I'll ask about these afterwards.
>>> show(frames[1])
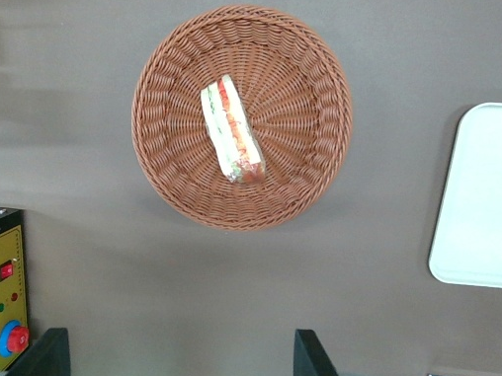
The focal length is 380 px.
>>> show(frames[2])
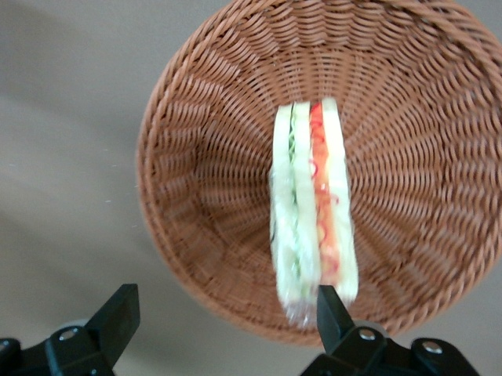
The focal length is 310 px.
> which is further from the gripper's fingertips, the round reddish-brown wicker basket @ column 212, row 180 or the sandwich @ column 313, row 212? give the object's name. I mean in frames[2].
round reddish-brown wicker basket
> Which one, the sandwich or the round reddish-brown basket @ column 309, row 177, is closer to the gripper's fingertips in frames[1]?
sandwich
